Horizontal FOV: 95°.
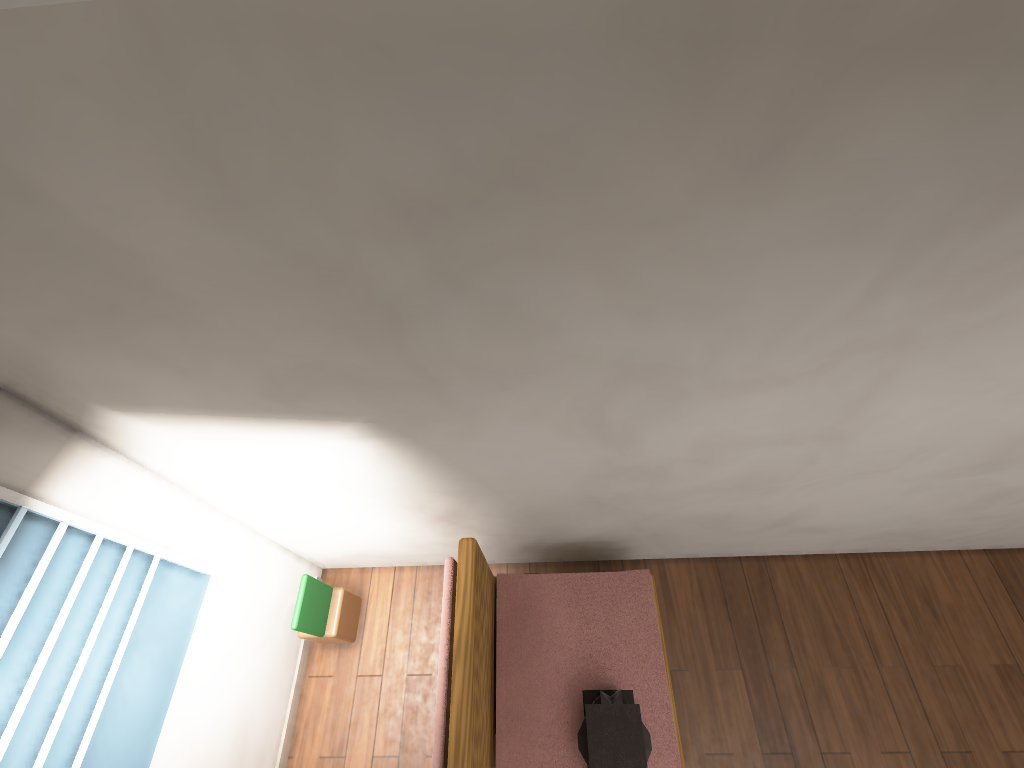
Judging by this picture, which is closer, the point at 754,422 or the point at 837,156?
the point at 837,156

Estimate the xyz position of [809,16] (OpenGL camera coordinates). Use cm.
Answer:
(34.0, 42.1, -54.2)

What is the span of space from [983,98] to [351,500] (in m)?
1.92

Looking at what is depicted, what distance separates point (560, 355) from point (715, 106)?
56.4cm

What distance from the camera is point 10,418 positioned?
1171mm

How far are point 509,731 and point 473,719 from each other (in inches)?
18.06

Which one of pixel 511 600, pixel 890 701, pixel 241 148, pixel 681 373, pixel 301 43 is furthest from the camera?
pixel 890 701

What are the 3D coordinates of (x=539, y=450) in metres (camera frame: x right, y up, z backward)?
(0.086, -0.208, -1.484)

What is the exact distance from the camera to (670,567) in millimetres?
2638

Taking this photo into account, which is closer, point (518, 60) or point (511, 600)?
point (518, 60)

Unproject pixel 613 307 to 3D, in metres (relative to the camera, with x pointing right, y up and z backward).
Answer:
(0.202, 0.152, -0.944)

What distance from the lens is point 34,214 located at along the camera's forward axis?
74.9cm

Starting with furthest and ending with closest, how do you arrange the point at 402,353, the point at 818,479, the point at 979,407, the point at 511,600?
the point at 511,600, the point at 818,479, the point at 979,407, the point at 402,353

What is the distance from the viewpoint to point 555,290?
35.52 inches

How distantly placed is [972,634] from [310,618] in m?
3.23

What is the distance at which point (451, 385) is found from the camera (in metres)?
1.17

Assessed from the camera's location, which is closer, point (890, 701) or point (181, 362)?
point (181, 362)

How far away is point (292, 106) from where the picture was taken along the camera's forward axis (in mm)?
618

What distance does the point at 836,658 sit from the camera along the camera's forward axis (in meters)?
2.35

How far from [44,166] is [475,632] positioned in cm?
159.5

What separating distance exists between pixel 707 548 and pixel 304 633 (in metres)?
2.08

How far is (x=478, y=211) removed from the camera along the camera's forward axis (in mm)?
754

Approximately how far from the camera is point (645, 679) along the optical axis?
1.90 m
